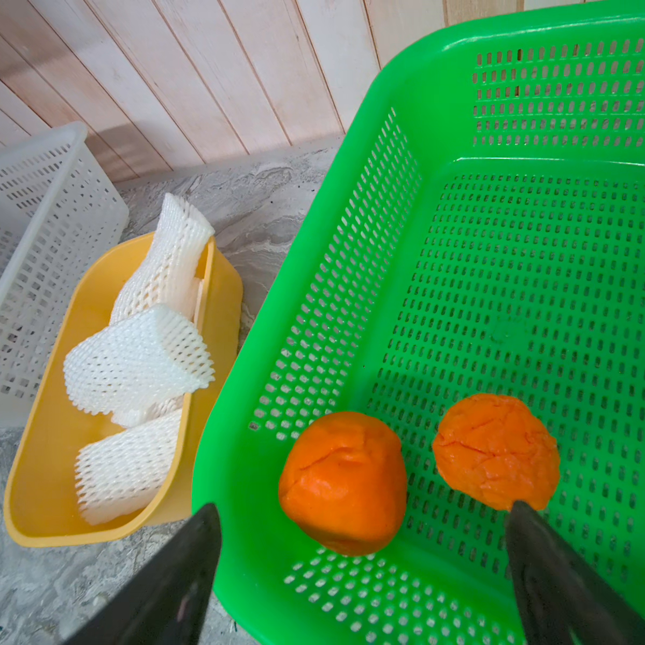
- the green basket at (x=570, y=90) L-R distance from jaws (cm): 14 to the right
- end effector to the green basket at (x=570, y=90) axial (cm): 24
